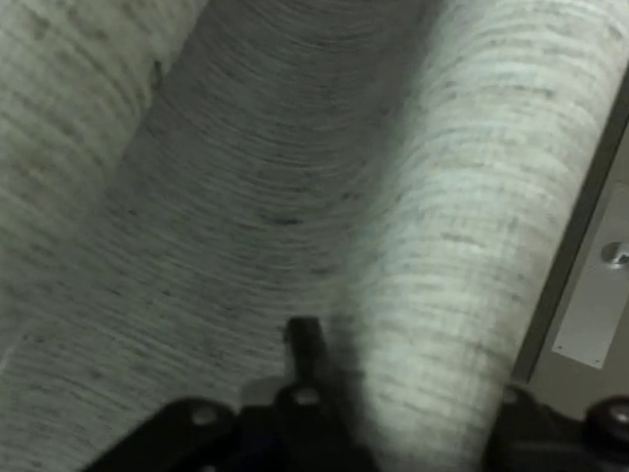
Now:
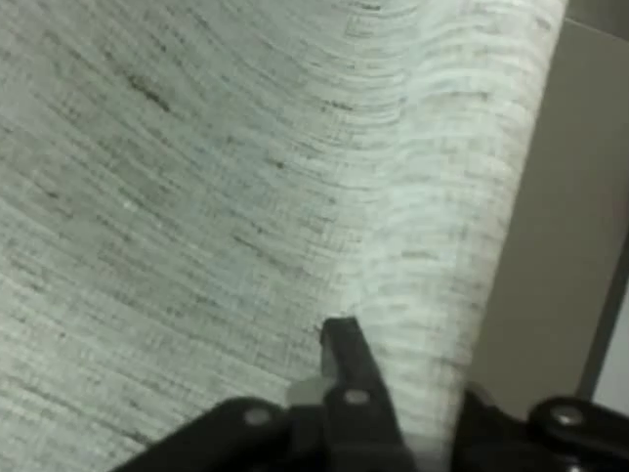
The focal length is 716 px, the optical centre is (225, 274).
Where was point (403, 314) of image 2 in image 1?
moved
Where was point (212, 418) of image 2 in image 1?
on the gripper
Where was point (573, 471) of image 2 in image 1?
on the gripper
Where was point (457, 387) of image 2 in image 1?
on the gripper
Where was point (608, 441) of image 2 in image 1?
on the gripper
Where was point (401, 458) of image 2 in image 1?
on the gripper
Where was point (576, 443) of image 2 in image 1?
on the gripper
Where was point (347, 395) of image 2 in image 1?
on the gripper
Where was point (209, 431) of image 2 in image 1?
on the gripper
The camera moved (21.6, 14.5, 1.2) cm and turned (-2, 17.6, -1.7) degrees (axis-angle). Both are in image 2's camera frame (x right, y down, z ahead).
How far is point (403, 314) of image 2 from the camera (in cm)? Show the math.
In image 1: it moved, so can't triangulate
Depth by eye ≈ 14.2 cm
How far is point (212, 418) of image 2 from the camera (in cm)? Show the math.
In image 1: it moves with the camera, so can't triangulate
Depth by eye ≈ 12.0 cm
